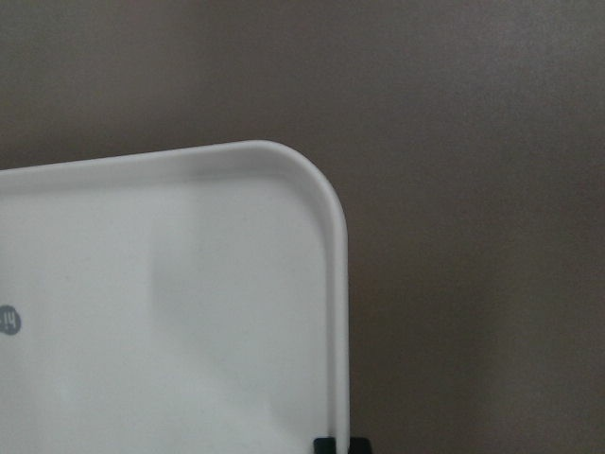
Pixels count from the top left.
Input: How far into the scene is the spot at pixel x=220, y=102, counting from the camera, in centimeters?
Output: 25.4 centimeters.
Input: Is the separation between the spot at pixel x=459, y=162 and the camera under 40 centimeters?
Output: Yes.
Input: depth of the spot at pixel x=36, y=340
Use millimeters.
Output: 218 millimeters.
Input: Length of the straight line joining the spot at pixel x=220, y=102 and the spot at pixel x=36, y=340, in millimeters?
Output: 159 millimeters.
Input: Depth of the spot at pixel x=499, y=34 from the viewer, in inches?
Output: 8.7 inches.
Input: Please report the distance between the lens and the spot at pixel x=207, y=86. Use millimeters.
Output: 256 millimeters.
